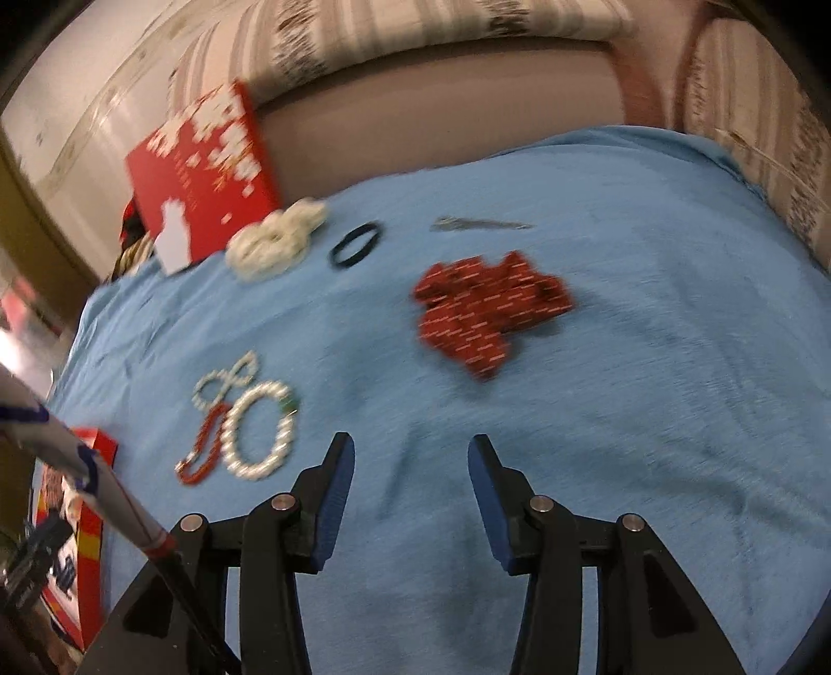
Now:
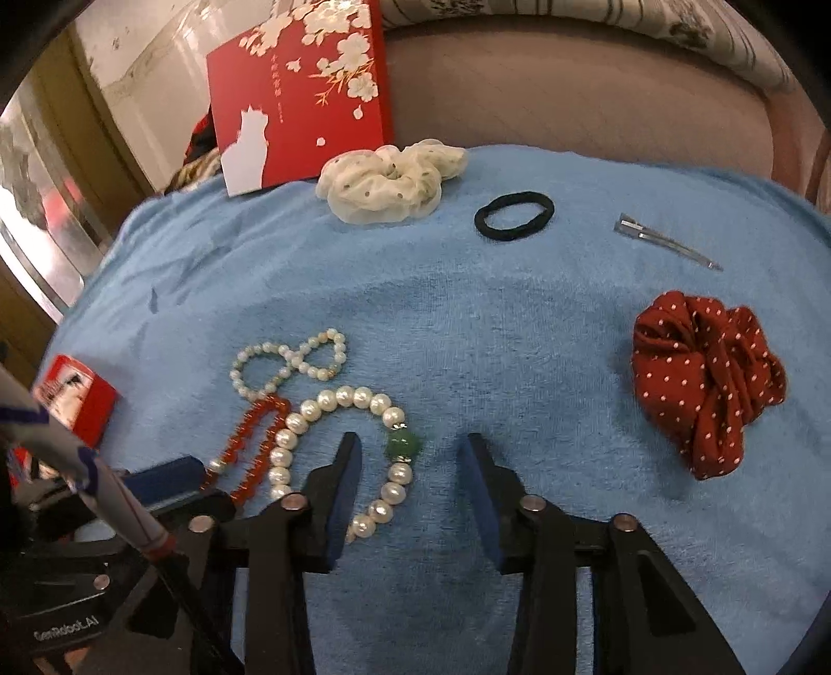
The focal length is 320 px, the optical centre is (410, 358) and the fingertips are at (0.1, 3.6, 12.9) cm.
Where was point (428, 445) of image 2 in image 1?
[303, 401]
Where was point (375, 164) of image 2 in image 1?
[263, 232]
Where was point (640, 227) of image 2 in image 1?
[453, 220]
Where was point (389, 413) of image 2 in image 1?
[281, 389]
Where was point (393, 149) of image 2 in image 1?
[277, 215]
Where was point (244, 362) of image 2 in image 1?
[201, 388]
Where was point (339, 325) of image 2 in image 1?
[253, 348]
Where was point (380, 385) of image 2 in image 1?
[277, 376]
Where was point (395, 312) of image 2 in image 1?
[283, 332]
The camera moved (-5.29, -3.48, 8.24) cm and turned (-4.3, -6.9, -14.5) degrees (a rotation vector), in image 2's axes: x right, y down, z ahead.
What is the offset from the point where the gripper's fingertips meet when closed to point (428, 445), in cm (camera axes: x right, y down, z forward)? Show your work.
Match in image 1: (303, 401)
Lens distortion: small
With the camera's turn undone = (303, 401) rotated by (4.3, 6.9, 14.5) degrees = (340, 354)
Disparity in y = 354 − 445 = -91 px
Pixels from centre = 354 − 358 = -4 px
Depth = (focal length × move down − pixels from centre × move ahead) / disparity = (320 × (-3.48) − (-4) × 8.24) / (-91) = (-1113.6 − (-32.96)) / (-91) = -1080.64 / (-91) = 11.9 cm
Right of the camera = (x − centre x) × depth / focal length = (428 − 410) × 11.9 / 320 = 0.7 cm
Down from the camera = (y − centre y) × depth / focal length = (445 − 358) × 11.9 / 320 = 3.2 cm
Offset = (right, down, depth) − fingertips = (0.7, 3.2, 11.9) − (0.1, 3.6, 12.9) = (0.6, -0.4, -1.0) cm
Would the fingertips close on that exact spot? yes
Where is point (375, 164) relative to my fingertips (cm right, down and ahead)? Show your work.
Match in image 1: (263, 232)
Lens distortion: too large to triangulate
Estimated depth ≈ 21.0 cm
Right of the camera ≈ -2.6 cm
Down from the camera ≈ -14.7 cm
Offset = (right, down, depth) − fingertips = (-2.6, -14.7, 21.0) − (0.1, 3.6, 12.9) = (-2.7, -18.3, 8.1) cm
Would the fingertips close on that exact spot? no
